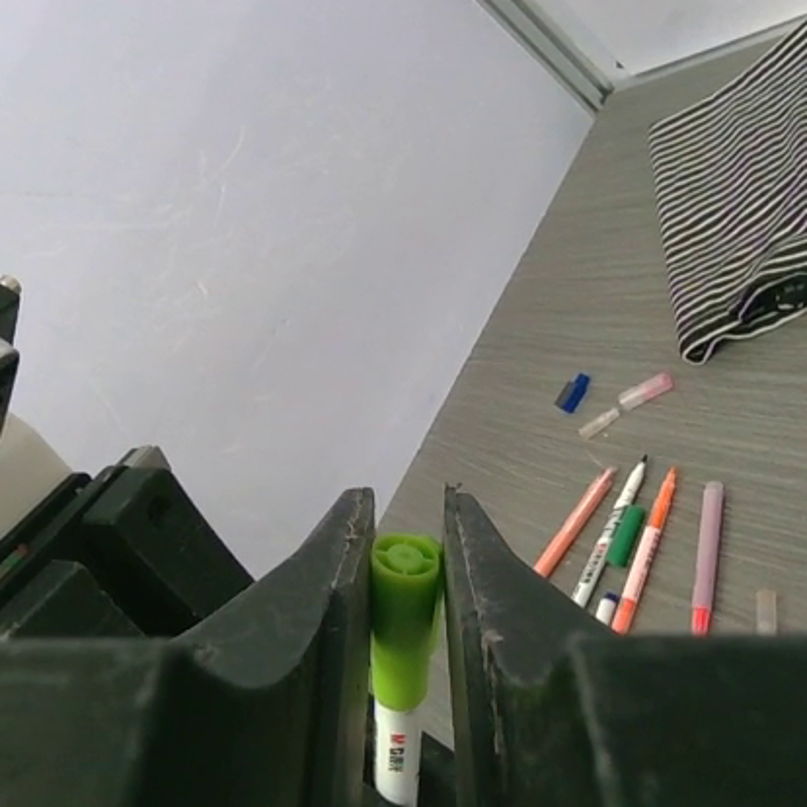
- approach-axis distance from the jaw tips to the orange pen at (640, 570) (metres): 0.149
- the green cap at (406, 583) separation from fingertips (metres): 0.025
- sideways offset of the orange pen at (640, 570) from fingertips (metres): 0.143 right
